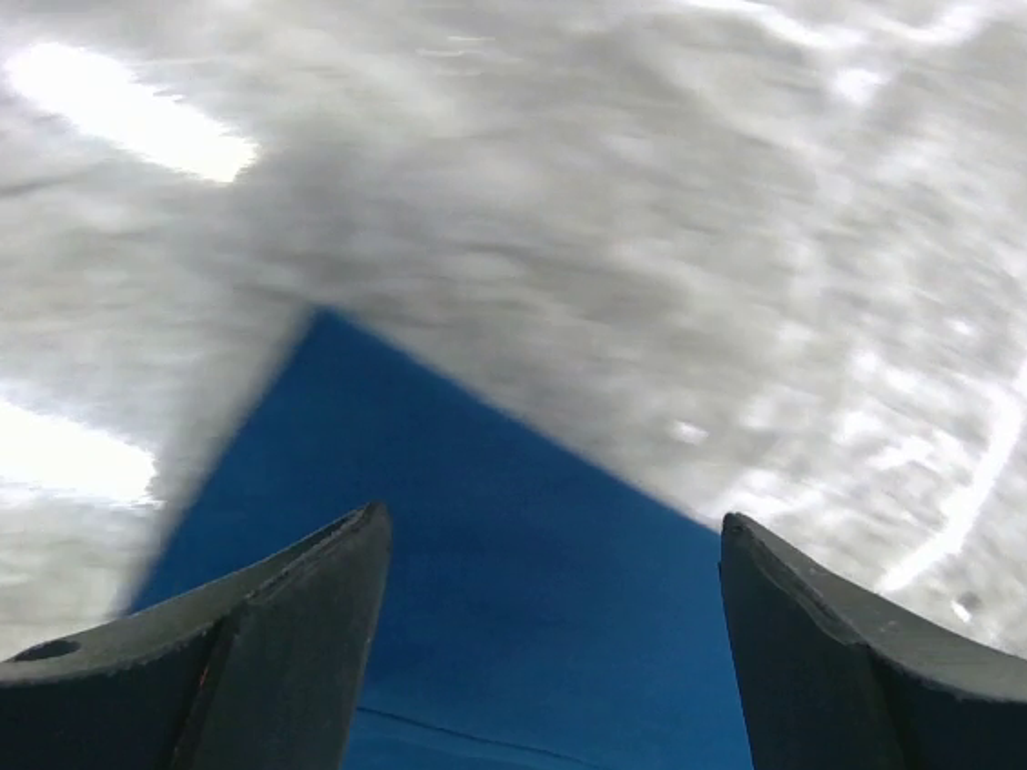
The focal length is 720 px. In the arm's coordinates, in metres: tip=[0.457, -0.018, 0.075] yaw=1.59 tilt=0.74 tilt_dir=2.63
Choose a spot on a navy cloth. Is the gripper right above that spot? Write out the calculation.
Navy cloth: pixel (549, 727)
Going straight down, the gripper lands at: (472, 454)
Offset right in the image ≈ 0.023 m
Offset up in the image ≈ -0.098 m
Image right, in the arm's axes = (cos(yaw), sin(yaw)) = (cos(1.59), sin(1.59)) = (-0.019, 1.000)
Image up, in the arm's axes = (-sin(yaw), cos(yaw)) = (-1.000, -0.019)
Move = offset right × image right + offset up × image up = 0.023 × (-0.019, 1.000) + (-0.098) × (-1.000, -0.019) = (0.098, 0.025) m
New position = tip + move = (0.457, -0.018) + (0.098, 0.025) = (0.555, 0.007) m
Distance to move = √(0.098² + 0.025²) = 0.101 m
Lined up (within 0.02 m)? 0.101 ≥ 0.02, so no
